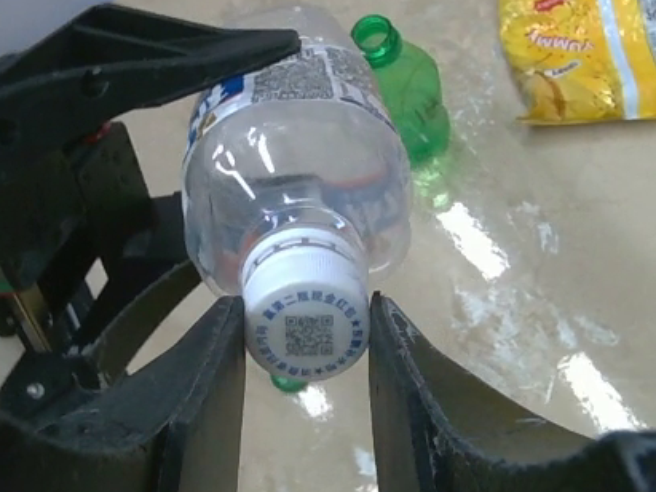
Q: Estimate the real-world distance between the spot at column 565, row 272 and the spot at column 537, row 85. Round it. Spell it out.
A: fourteen centimetres
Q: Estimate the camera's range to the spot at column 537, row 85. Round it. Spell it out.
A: forty-seven centimetres
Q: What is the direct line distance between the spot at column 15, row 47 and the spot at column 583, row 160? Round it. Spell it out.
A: sixty-one centimetres
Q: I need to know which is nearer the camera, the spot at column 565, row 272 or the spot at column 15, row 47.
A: the spot at column 565, row 272
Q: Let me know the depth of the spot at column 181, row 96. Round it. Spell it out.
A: twenty-one centimetres
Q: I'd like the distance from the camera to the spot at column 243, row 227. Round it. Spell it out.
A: eighteen centimetres
